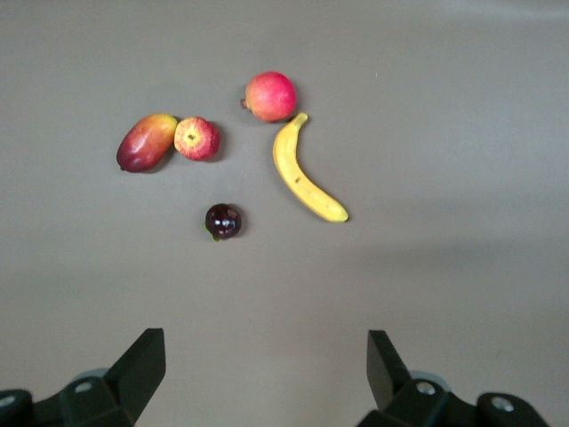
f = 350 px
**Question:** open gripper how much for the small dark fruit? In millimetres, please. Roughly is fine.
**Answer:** approximately 59 mm

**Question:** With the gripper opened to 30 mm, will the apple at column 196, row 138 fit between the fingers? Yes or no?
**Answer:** no

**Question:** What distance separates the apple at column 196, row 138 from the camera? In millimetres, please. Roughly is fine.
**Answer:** approximately 535 mm

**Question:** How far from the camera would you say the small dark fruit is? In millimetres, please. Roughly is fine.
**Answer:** approximately 560 mm

